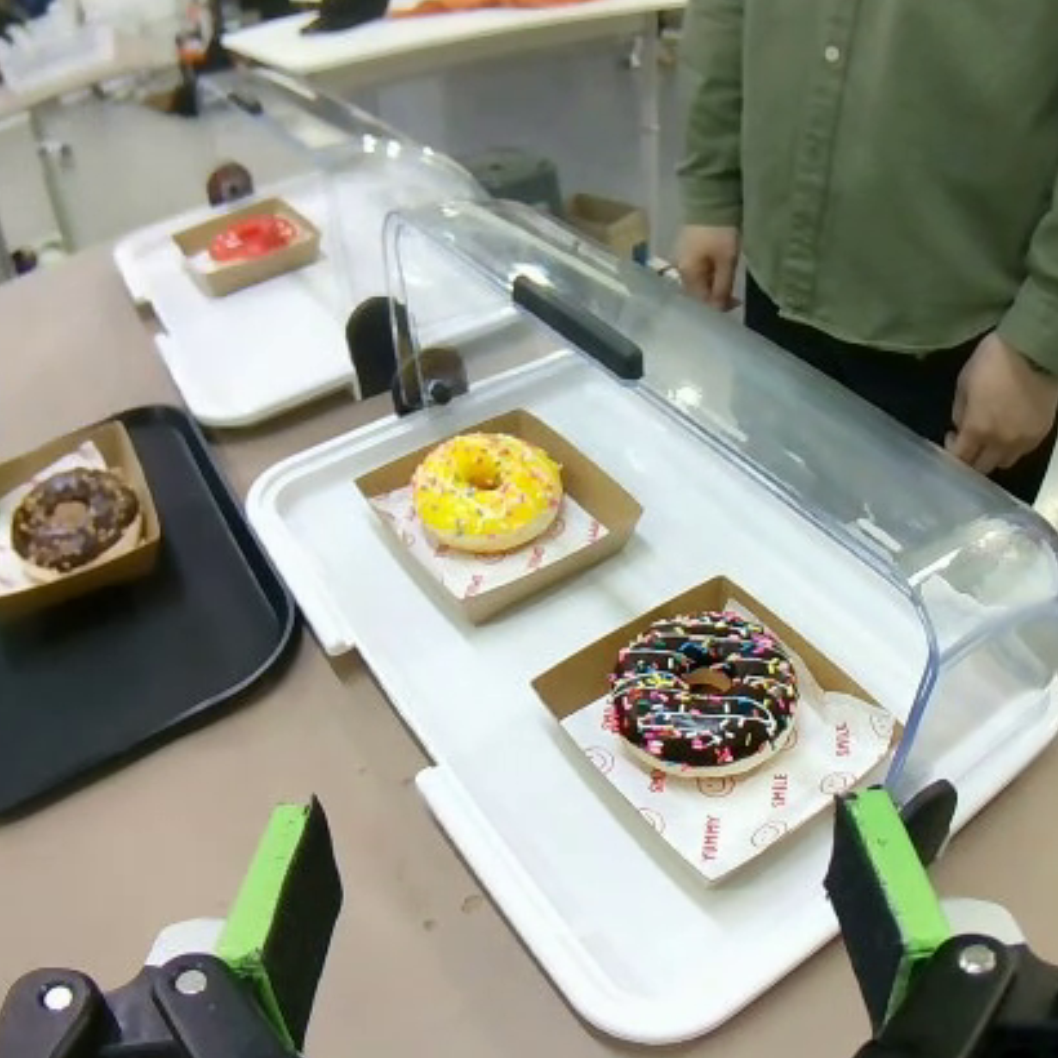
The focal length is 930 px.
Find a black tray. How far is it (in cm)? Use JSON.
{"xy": [29, 708], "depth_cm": 47.8}
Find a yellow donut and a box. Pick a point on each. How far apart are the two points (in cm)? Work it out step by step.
Yellow donut: at (489, 491), depth ~ 57.0 cm
Box: at (584, 483), depth ~ 59.3 cm
Offset across the image ~ 5.8 cm
Depth offset = 59.3 - 57.0 = 2.3 cm
Straight-line distance = sqrt(offset across the image**2 + depth offset**2) = sqrt(5.8**2 + 2.3**2) = 6.2 cm
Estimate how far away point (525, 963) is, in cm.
37.9
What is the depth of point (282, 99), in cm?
73.9
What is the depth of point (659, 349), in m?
0.400
